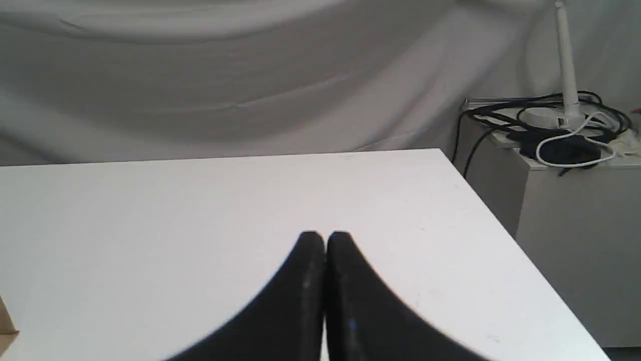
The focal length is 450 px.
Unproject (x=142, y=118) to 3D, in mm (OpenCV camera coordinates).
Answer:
(-473, -92, 1191)

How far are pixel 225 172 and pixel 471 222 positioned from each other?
347 mm

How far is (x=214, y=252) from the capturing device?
1.626 feet

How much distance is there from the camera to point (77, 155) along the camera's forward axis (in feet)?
3.905

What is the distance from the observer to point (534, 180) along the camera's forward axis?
106.0 cm

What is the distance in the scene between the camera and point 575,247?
115.3 centimetres

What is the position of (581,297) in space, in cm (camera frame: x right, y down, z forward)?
(68.4, 38.3, 122.7)

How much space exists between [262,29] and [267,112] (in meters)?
0.240

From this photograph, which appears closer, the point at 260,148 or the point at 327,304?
the point at 327,304

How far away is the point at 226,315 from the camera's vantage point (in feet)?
1.352

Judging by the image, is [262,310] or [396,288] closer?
[262,310]

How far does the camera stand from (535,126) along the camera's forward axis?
125.4 centimetres

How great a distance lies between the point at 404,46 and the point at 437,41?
0.104 m

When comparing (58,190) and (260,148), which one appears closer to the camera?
(58,190)

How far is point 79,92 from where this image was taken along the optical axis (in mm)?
1125

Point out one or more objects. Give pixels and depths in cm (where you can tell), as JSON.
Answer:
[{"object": "grey cabinet", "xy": [565, 220], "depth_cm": 111.6}, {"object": "white lamp post", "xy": [563, 60]}]

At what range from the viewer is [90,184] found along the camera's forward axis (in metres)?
0.636

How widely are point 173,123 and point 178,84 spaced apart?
0.368ft
